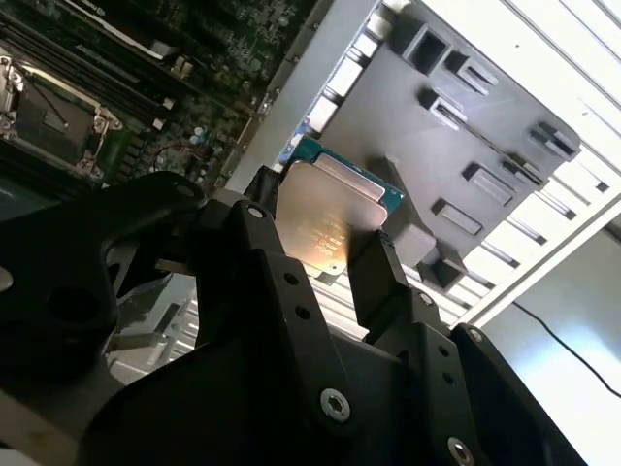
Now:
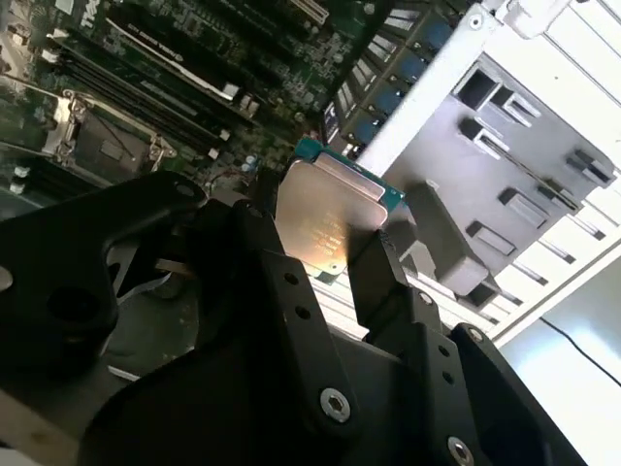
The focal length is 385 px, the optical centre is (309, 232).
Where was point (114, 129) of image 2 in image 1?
[54, 99]
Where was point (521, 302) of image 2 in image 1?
[493, 286]
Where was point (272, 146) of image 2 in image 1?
[221, 117]
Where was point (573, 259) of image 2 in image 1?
[545, 240]
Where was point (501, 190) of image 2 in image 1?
[464, 165]
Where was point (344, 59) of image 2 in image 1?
[290, 23]
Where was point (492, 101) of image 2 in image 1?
[446, 66]
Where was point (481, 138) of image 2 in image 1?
[437, 107]
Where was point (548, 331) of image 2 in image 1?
[522, 316]
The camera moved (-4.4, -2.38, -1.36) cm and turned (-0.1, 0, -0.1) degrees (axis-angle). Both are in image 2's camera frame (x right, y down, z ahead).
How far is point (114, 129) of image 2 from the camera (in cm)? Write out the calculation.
Same point in image 1: (54, 99)
Lens distortion: small
With the camera's turn undone = (54, 99) rotated by (0.1, 0, 0.1) degrees = (54, 98)
Shift in x = 54 − 114 = -60 px
Pixels from centre = 54 − 309 = -255 px
Depth = (focal length × move right − pixels from centre × move ahead) ÷ shift = (385 × (-4.4) − (-255) × (-1.36)) ÷ (-60) = (-1694 − 346.8) ÷ (-60) = -2040.8 ÷ (-60) = 34.0 cm
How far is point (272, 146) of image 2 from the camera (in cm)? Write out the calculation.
Same point in image 1: (221, 117)
Lens distortion: small
With the camera's turn undone = (221, 117) rotated by (0.1, 0, 0.1) degrees = (221, 116)
Shift in x = 221 − 272 = -51 px
Pixels from centre = 221 − 309 = -88 px
Depth = (focal length × move right − pixels from centre × move ahead) ÷ shift = (385 × (-4.4) − (-88) × (-1.36)) ÷ (-51) = (-1694 − 119.68) ÷ (-51) = -1813.68 ÷ (-51) = 35.6 cm
